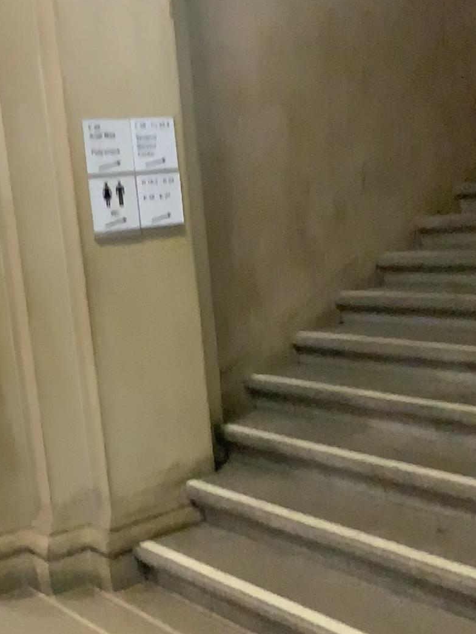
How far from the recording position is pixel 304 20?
481 centimetres

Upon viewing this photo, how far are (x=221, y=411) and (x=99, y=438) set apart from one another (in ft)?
2.52

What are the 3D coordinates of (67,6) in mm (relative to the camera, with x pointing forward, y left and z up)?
(3636, 632, 1144)

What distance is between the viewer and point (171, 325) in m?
4.07

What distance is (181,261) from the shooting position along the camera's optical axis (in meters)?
4.10

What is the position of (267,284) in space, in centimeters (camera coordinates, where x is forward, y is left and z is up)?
(472, -14, 16)

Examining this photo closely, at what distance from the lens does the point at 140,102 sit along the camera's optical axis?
12.6 feet

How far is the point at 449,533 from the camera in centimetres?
319

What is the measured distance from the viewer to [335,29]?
496cm

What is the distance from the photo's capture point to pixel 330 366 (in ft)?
14.8

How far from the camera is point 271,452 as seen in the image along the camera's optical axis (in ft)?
13.5

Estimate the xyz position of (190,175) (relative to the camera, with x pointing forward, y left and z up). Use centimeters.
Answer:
(426, 21, 62)

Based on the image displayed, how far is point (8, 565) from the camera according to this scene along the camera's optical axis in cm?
384
